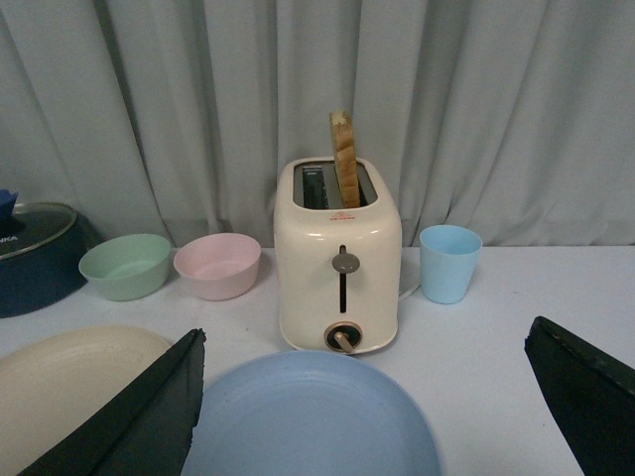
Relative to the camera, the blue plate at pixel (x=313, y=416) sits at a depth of 0.36m.
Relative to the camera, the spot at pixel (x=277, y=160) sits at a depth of 0.55m.
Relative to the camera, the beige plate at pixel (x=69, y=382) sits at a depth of 0.40m.
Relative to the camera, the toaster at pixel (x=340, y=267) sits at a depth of 0.34m.
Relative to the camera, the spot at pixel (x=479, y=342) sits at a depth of 0.45m.
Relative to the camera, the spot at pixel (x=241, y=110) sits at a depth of 0.50m.
